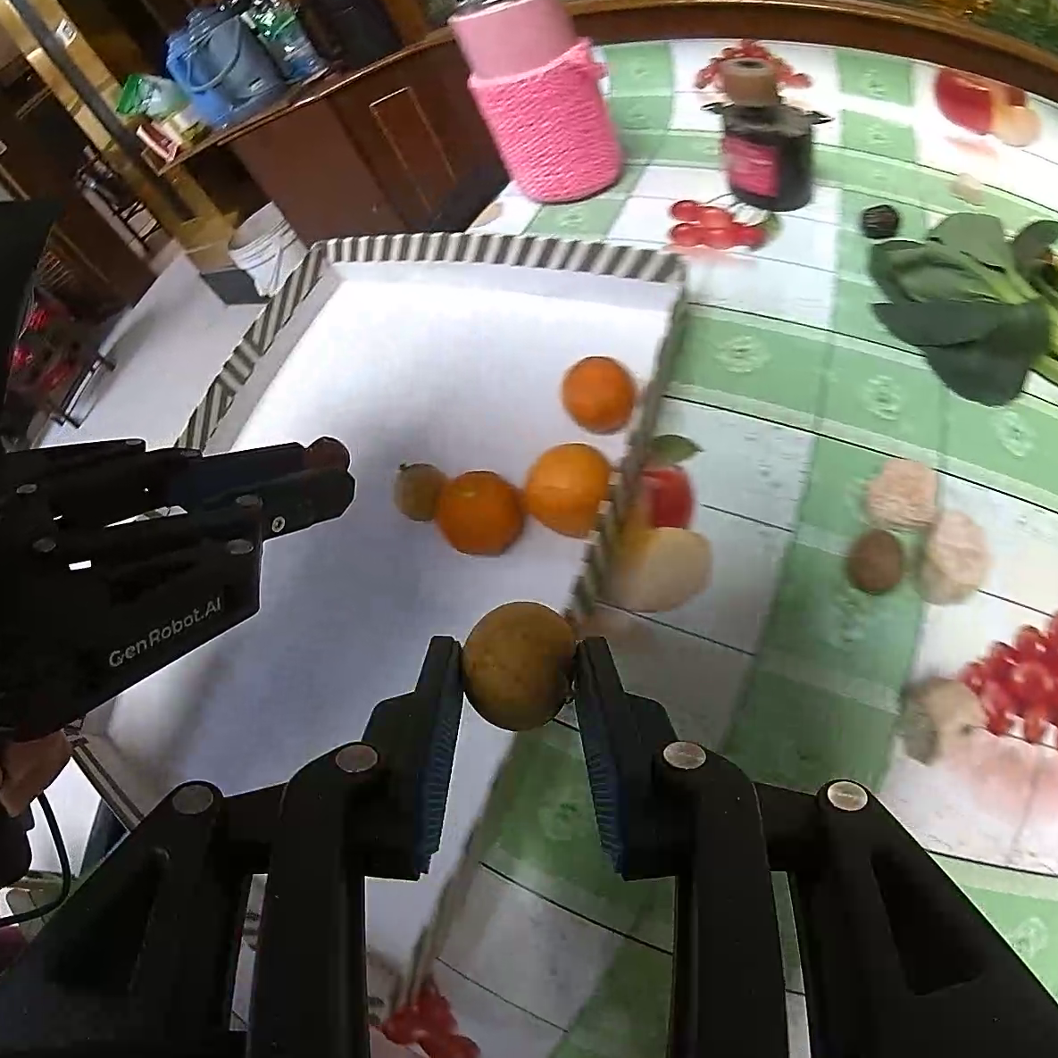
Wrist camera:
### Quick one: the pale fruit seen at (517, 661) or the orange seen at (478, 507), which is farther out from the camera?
Of the orange seen at (478, 507) and the pale fruit seen at (517, 661), the one with the larger depth is the orange.

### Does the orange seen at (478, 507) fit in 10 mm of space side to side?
No.

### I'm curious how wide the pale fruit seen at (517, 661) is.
To fit around the pale fruit seen at (517, 661), the fingers should spread 22 mm.

